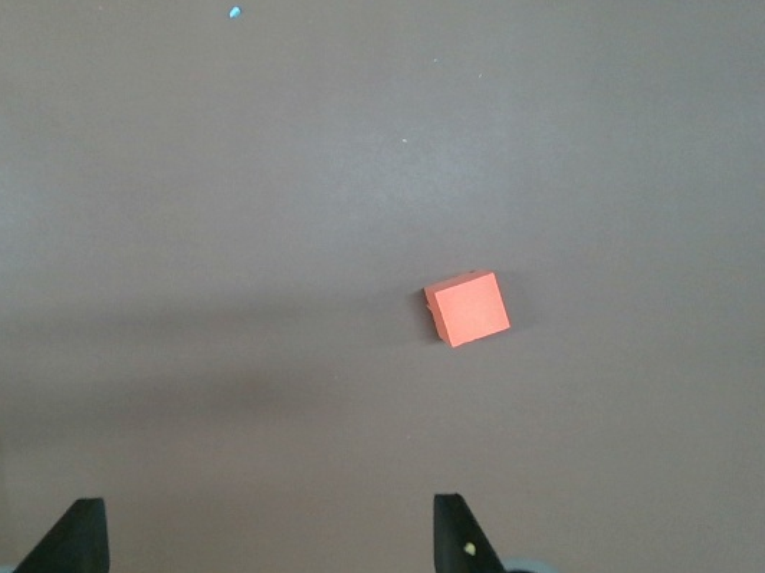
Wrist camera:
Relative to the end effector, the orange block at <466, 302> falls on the right.
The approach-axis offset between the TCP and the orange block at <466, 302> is 39.2 cm.
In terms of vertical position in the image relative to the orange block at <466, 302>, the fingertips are further down.
